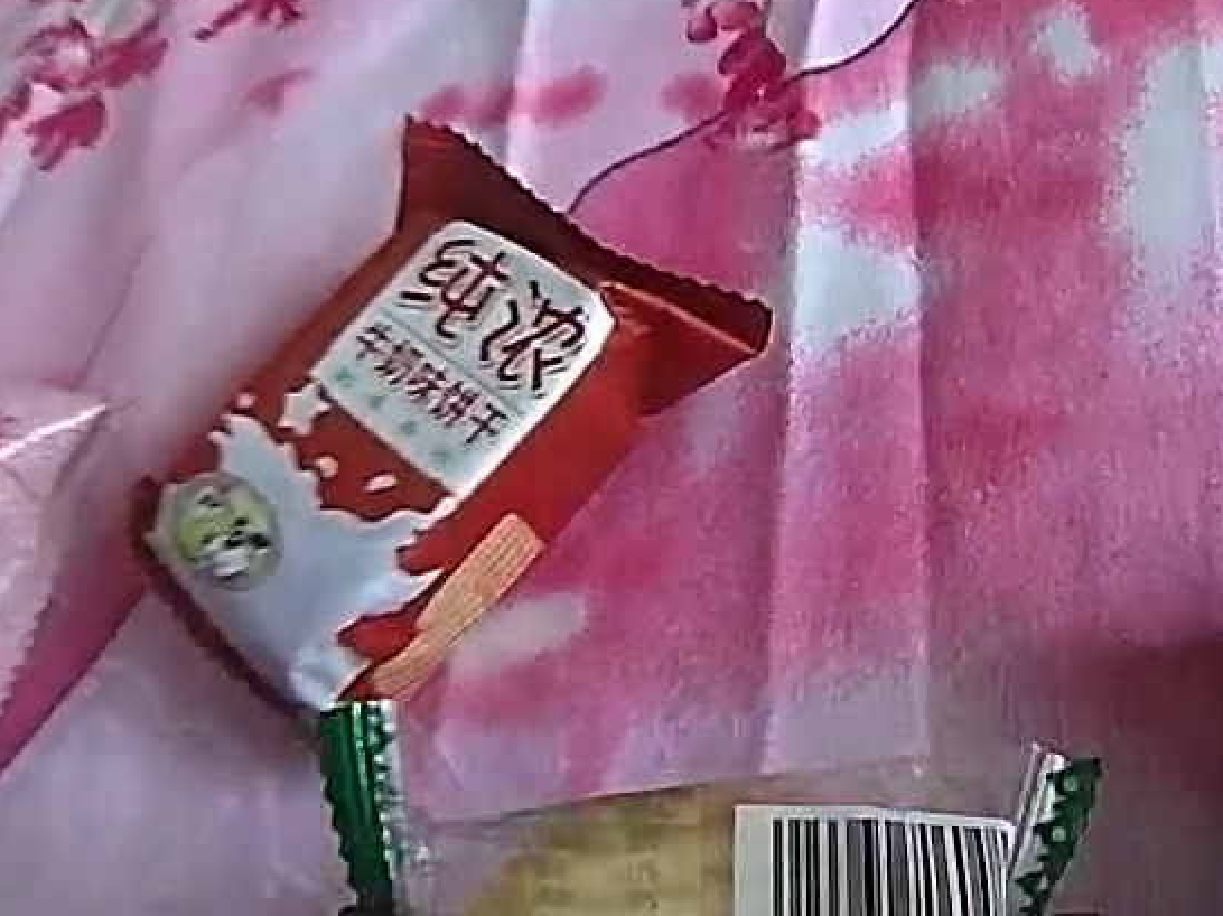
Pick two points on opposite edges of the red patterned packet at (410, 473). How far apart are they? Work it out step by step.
True size: about 7.1 cm
Opposite edges: (260, 679), (586, 235)
Apparent size = sqrt((586 - 260)^2 + (679 - 235)^2) = 551 px
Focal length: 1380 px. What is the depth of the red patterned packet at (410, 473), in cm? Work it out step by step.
Depth = focal length * true size / apparent size = 1380 * 7.1 / 551 = 17.8 cm
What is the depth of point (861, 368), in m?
0.187
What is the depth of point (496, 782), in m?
0.176
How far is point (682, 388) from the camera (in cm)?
18.7
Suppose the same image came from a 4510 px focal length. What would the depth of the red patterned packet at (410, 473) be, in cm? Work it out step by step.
Depth = focal length * true size / apparent size = 4510 * 7.1 / 551 = 58.1 cm
